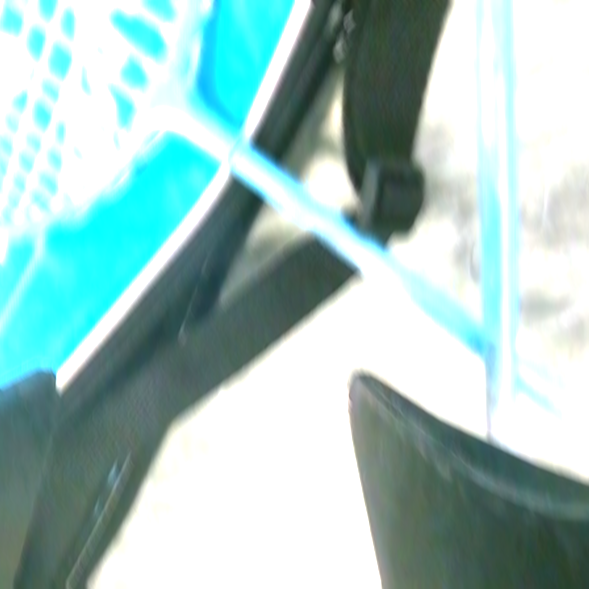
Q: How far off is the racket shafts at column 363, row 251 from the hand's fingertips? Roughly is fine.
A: 5 cm
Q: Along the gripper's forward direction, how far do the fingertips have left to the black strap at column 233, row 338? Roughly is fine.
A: 2 cm
